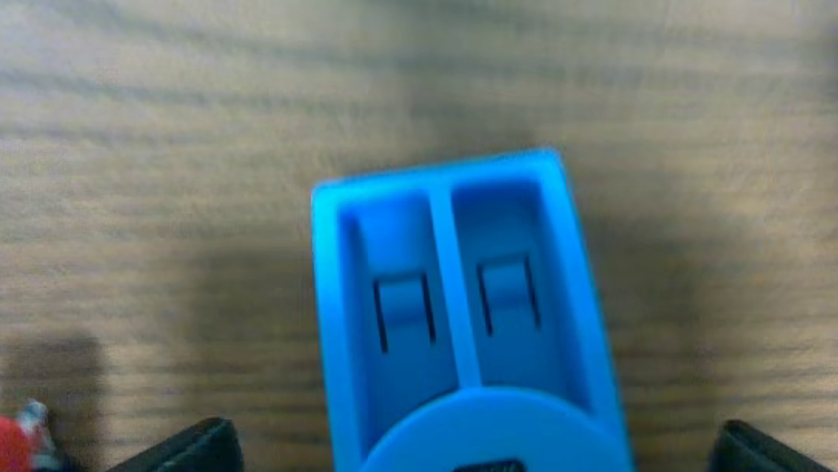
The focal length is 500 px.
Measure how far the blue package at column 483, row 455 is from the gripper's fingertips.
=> 1.1 cm
